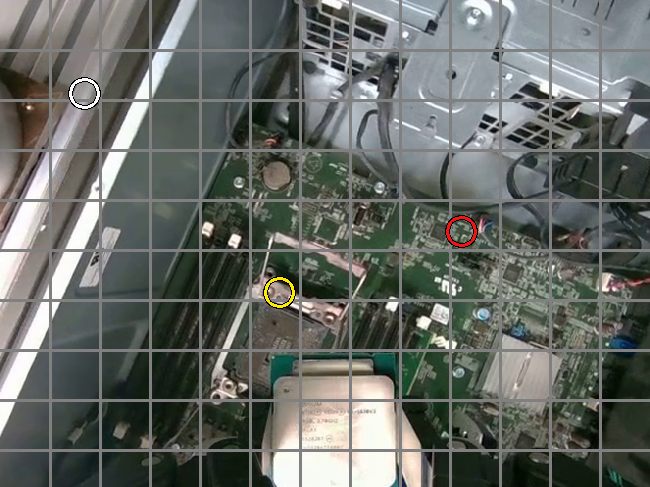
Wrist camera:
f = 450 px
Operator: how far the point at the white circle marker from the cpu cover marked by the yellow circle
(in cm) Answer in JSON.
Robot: {"result_cm": 22.4}
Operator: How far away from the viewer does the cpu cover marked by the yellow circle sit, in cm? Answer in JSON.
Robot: {"result_cm": 30.7}
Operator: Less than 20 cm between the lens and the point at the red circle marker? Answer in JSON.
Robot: {"result": false}
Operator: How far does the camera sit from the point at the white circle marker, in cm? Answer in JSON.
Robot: {"result_cm": 34.3}
